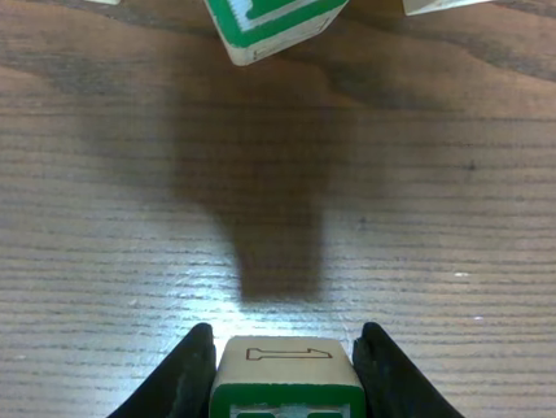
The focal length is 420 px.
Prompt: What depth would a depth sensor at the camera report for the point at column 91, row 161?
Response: 4.9 in.

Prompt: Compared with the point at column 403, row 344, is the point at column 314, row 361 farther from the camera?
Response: Nope.

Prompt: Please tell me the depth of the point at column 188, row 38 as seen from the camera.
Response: 4.6 in.

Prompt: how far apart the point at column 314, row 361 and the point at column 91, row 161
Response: 3.4 in.

